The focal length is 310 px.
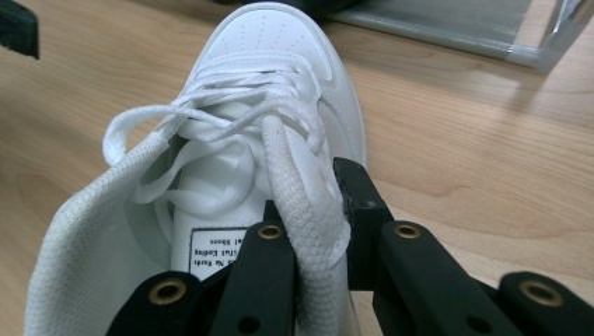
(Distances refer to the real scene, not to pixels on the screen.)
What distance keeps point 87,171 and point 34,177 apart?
4.4 cm

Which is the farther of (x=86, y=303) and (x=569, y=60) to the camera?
(x=569, y=60)

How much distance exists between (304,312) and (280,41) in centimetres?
14.0

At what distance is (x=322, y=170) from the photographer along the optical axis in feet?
0.302

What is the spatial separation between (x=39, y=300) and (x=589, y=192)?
22.7cm

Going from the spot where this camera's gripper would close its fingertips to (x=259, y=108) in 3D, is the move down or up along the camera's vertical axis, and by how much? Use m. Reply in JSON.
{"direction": "up", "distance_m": 0.026}

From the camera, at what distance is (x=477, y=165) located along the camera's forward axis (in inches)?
6.82

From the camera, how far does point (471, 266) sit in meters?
0.148

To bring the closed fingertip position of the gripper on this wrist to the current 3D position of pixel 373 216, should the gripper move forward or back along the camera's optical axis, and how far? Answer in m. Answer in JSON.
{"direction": "back", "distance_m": 0.034}

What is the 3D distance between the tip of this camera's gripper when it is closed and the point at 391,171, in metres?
0.083

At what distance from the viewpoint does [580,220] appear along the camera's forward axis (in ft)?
0.492

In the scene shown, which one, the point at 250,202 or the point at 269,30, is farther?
the point at 269,30

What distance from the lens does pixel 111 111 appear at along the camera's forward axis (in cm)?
24.9

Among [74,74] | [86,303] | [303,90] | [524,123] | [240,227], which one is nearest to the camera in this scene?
[86,303]

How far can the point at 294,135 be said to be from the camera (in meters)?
0.095

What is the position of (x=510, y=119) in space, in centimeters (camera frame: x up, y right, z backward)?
(2.9, 13.1, -18.5)

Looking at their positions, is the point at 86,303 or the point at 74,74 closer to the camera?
the point at 86,303

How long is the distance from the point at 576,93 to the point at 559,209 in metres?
0.084

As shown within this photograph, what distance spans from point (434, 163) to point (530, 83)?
3.49 inches

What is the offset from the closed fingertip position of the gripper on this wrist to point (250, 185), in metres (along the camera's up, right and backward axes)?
(0.000, -0.024, 0.009)

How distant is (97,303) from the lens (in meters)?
0.079

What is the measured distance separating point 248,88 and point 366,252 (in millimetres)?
81

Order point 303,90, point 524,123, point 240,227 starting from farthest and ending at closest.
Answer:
point 524,123 → point 303,90 → point 240,227

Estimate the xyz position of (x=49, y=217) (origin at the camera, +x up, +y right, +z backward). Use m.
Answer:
(-0.034, -0.167, -0.204)

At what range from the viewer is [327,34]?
0.252 metres

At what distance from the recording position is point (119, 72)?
0.273m

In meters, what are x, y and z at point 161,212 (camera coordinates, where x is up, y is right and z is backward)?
(-0.017, -0.050, -0.114)
